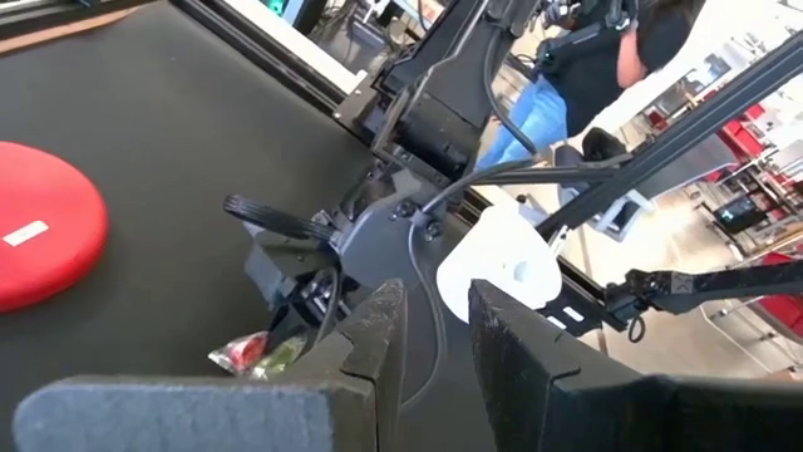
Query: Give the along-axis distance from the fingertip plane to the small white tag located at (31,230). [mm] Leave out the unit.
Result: 194
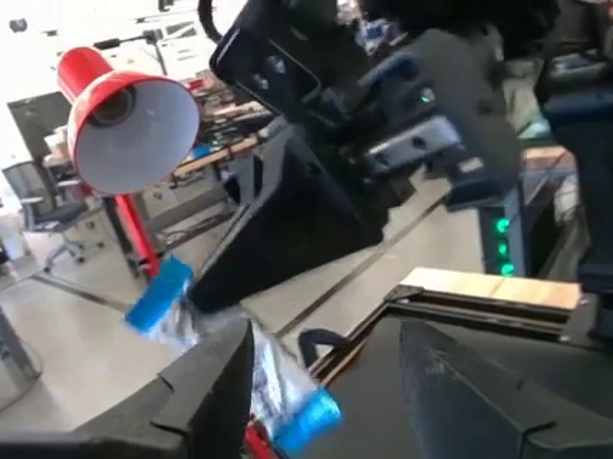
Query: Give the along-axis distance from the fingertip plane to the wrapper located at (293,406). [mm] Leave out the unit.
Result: 30
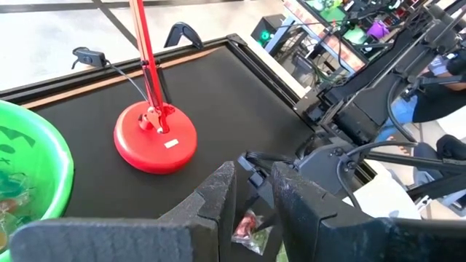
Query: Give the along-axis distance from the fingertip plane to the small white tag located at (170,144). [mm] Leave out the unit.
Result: 293
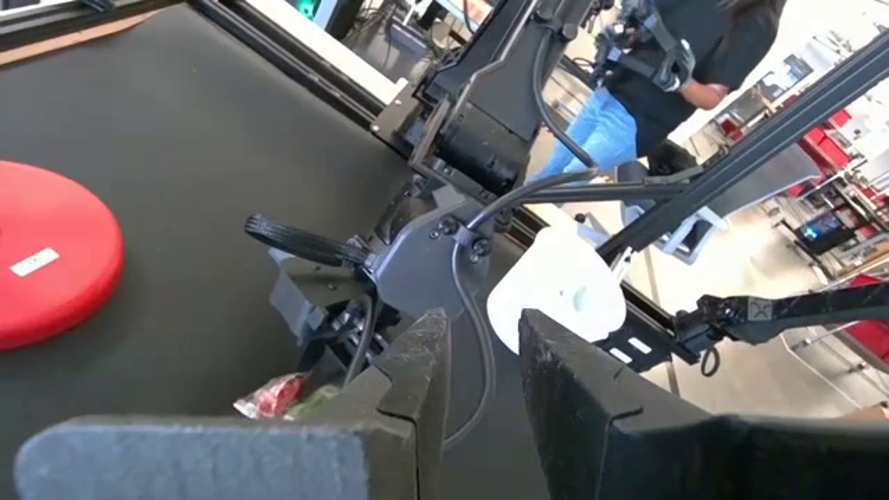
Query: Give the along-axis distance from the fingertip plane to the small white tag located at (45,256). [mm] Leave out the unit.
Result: 198
